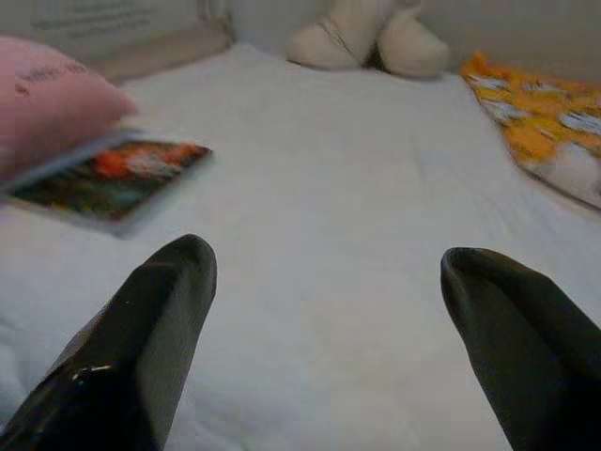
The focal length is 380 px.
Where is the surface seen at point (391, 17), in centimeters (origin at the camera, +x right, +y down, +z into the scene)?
(25.9, -58.5, 106.6)

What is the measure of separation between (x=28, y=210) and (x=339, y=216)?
33.3cm

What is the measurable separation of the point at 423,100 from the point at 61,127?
2.465 ft

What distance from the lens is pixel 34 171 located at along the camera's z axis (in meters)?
0.445

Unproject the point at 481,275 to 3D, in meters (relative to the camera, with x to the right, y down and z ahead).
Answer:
(0.039, 0.011, 0.082)

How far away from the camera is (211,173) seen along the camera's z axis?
0.506 metres

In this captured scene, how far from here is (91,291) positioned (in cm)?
32.8

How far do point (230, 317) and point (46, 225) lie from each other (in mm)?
221

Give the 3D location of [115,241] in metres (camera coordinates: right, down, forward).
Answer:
(-0.181, 0.016, 0.375)

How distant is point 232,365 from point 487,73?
4.083 ft

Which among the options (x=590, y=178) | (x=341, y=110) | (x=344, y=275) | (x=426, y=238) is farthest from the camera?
(x=341, y=110)

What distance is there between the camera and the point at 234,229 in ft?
1.346

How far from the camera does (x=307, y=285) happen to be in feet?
1.153

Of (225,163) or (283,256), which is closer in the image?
(283,256)

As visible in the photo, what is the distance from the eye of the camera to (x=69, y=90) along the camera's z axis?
47.1cm

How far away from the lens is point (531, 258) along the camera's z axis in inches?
16.06

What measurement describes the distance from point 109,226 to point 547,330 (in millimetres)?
403

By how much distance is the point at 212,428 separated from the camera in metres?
0.270

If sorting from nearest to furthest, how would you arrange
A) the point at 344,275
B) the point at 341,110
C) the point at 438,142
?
the point at 344,275 < the point at 438,142 < the point at 341,110

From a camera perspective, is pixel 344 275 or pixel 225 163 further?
pixel 225 163

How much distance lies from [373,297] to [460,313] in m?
0.257

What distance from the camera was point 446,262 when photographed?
101 millimetres

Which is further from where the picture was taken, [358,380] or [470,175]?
[470,175]
